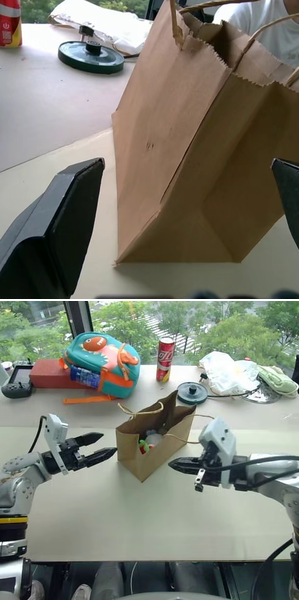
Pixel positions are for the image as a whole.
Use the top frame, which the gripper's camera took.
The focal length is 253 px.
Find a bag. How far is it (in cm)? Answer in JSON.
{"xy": [220, 146], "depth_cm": 12.5}
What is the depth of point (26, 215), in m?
0.06
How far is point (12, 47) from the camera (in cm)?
42.9
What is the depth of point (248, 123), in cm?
12.2
